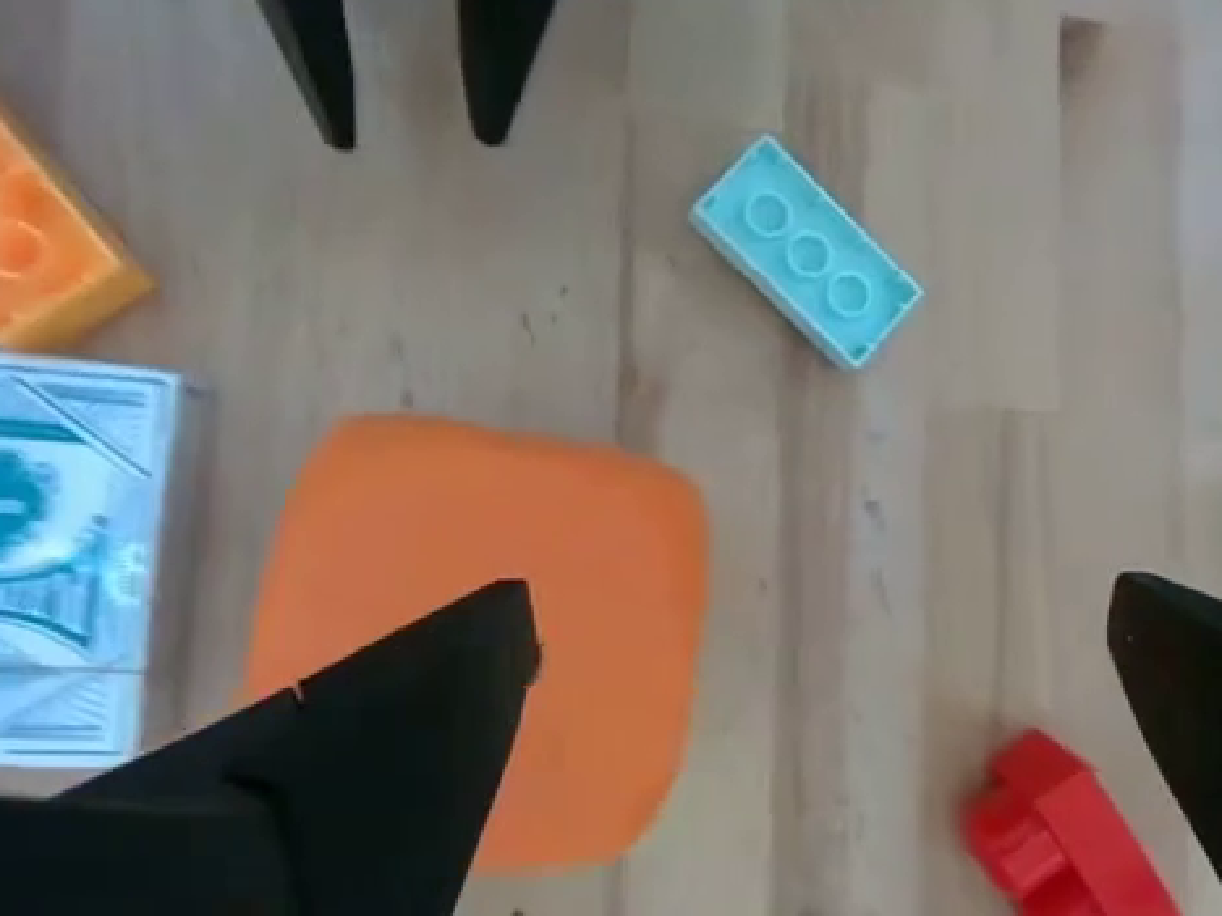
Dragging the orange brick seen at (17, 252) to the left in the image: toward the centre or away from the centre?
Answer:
away from the centre
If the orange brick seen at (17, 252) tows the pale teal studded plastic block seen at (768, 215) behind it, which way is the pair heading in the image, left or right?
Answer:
left
